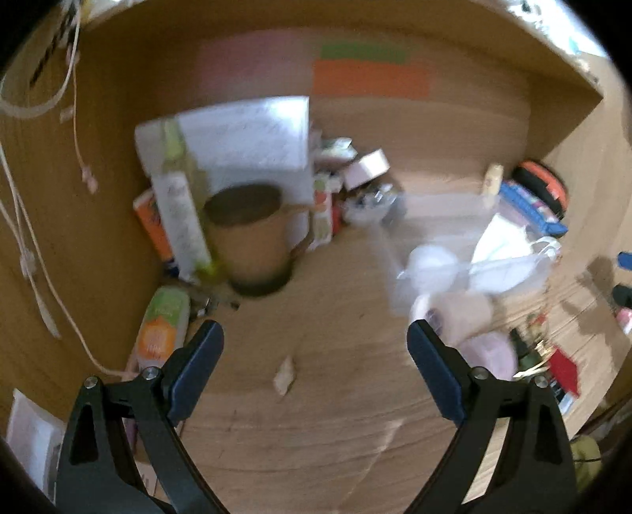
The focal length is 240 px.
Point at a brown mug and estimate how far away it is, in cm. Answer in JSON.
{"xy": [249, 218], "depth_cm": 23.0}
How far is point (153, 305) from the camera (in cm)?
23.9
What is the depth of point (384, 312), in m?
0.264
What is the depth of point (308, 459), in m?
0.145
